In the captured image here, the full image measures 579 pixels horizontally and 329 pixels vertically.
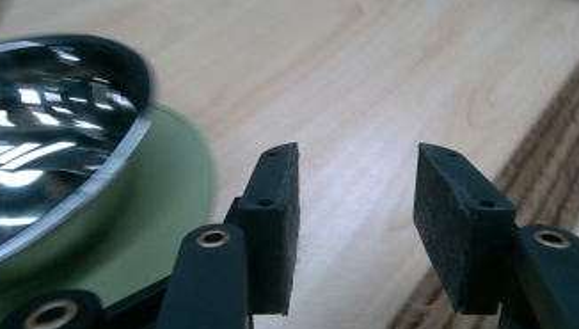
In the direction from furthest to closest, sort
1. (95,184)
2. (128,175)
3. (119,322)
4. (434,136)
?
(434,136), (128,175), (95,184), (119,322)

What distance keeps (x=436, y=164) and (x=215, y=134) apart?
14.3 centimetres

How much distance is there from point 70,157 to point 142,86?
0.195 ft

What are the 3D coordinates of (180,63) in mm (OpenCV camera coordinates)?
(-72, -67, 259)

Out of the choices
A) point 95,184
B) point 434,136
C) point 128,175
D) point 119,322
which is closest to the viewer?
point 119,322

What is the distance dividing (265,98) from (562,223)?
0.157 metres

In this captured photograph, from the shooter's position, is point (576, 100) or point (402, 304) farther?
point (576, 100)

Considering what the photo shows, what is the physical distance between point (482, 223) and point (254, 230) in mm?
42

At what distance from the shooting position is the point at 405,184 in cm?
17.1

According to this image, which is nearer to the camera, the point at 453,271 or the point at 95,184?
the point at 453,271

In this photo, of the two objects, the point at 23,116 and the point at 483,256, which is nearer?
the point at 483,256

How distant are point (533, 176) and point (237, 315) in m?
0.159

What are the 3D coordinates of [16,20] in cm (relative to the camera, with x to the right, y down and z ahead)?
(-22.4, -11.9, 33.1)

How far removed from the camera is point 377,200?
16.8cm

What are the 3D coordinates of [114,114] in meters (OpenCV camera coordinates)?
(-0.079, -0.023, 0.182)

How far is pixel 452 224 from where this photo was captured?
3.00 inches

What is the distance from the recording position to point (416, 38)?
0.247 meters

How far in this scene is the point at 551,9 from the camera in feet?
0.831

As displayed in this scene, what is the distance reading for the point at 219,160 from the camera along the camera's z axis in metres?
0.195

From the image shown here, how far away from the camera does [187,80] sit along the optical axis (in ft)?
0.800

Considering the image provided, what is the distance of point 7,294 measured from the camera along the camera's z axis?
0.156 metres

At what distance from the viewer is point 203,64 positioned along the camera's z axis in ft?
0.834
